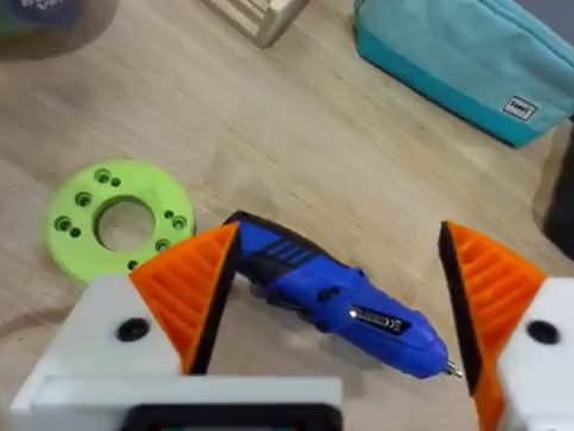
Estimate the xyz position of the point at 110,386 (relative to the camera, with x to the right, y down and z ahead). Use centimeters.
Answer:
(-3.9, 3.8, 10.2)

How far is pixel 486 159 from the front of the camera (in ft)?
1.392

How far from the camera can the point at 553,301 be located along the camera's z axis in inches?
4.83

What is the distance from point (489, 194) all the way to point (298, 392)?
38.3 centimetres

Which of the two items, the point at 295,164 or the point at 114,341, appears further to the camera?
the point at 295,164

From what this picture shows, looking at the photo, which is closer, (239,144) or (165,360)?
(165,360)

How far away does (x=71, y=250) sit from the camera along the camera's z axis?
287mm

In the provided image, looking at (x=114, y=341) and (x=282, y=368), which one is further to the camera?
(x=282, y=368)

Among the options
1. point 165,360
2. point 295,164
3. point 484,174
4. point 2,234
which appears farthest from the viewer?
point 484,174

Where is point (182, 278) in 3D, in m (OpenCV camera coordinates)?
(-0.035, 0.021, 0.151)

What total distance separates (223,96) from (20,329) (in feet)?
0.697

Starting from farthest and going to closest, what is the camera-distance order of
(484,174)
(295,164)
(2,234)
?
(484,174), (295,164), (2,234)

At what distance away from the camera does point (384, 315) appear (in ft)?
1.030

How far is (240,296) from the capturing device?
33.2 cm

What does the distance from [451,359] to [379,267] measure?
0.343 ft

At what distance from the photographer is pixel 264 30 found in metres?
0.354

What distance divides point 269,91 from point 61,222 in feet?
0.604

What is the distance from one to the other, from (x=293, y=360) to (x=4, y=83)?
0.918 ft

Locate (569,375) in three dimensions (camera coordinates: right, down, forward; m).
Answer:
(0.069, 0.039, 0.100)

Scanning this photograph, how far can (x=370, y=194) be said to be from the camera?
0.379 m

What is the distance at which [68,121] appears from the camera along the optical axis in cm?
32.0

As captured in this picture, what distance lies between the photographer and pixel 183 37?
35.6 centimetres

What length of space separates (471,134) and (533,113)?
0.196 feet
